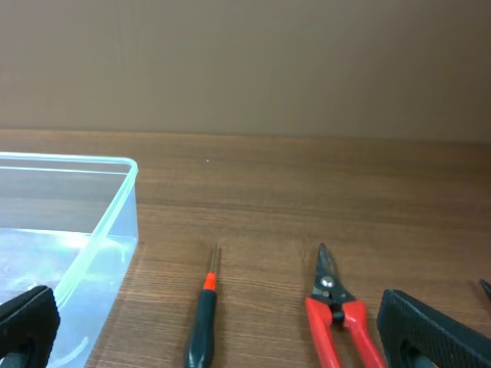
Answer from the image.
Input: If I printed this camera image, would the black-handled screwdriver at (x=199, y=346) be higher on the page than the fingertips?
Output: No.
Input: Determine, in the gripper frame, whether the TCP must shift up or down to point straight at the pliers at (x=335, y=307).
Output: Down.
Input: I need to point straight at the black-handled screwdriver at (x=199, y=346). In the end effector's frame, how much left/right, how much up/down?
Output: Left by 1 in / down by 6 in.
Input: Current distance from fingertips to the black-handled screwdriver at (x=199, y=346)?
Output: About 7 in.
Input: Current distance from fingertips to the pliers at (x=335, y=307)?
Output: About 9 in.
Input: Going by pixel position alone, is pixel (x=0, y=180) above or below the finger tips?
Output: Above.
